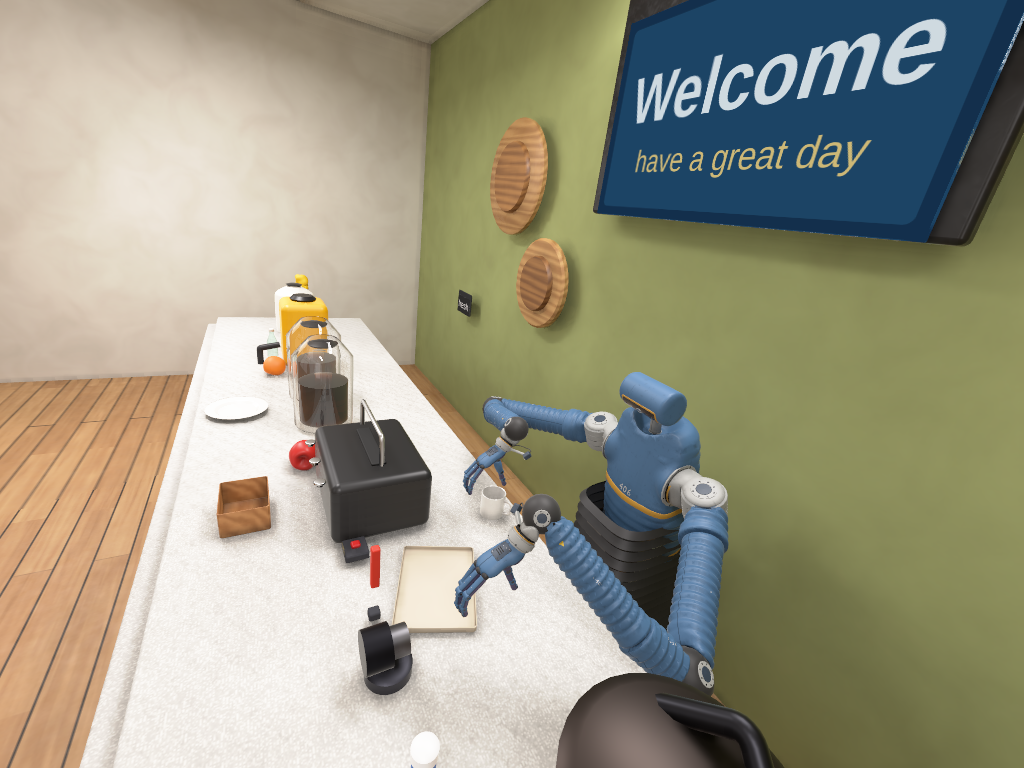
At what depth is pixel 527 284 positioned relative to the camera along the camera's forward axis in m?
2.75

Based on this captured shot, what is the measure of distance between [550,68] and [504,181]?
67.5cm

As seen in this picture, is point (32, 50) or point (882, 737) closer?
point (882, 737)

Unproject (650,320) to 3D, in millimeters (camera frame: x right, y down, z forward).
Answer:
(656, -301, 2083)

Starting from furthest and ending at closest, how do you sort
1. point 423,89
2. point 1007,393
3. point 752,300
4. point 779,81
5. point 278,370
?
1. point 423,89
2. point 278,370
3. point 752,300
4. point 779,81
5. point 1007,393

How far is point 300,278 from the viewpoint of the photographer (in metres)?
3.41

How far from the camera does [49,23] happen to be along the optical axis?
3092mm

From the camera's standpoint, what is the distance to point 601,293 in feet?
7.77

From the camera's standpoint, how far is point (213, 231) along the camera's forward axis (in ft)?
12.99

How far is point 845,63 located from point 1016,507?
1.25 m

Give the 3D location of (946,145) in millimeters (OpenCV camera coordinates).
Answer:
(1042, -572, 1055)

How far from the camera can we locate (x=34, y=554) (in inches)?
83.99

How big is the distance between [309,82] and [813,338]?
14.702 feet

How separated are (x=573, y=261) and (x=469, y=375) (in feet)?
5.60

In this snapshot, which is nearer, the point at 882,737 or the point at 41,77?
the point at 882,737

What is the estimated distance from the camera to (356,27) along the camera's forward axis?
391.4cm

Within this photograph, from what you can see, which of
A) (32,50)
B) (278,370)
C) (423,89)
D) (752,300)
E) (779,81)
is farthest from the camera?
(423,89)

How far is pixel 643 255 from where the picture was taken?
6.869ft

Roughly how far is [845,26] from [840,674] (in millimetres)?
1981

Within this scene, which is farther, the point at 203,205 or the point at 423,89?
the point at 423,89

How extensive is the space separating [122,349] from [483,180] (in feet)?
11.68

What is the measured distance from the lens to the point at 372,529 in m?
1.41

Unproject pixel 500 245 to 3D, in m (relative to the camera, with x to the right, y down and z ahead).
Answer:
(-0.086, -1.040, 3.303)
